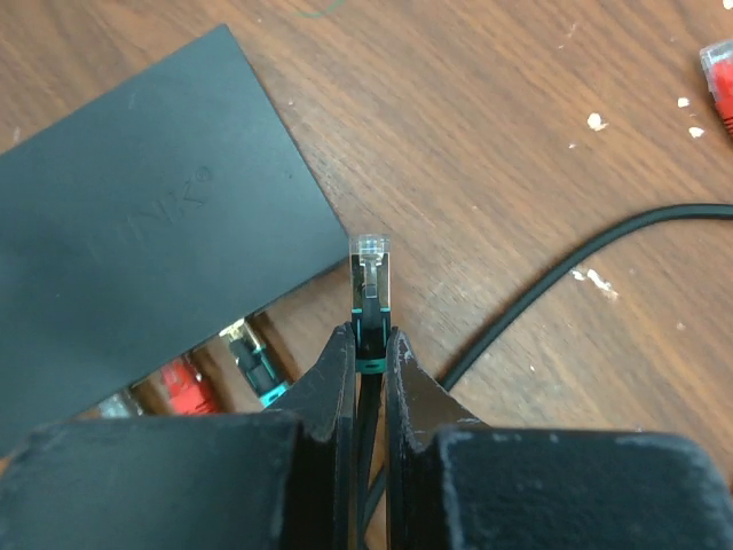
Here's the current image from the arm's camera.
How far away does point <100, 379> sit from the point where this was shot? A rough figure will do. Its depth is about 17 cm.
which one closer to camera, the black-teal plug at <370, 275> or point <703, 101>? Pretty sure it's the black-teal plug at <370, 275>.
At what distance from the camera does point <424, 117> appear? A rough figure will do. 19 cm from the camera.
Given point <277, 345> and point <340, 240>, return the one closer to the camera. That's point <340, 240>.
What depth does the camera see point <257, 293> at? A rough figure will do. 17 cm or so.
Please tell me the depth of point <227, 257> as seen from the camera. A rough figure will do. Looks like 17 cm.
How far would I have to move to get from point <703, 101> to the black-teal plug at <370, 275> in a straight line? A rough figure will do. approx 17 cm
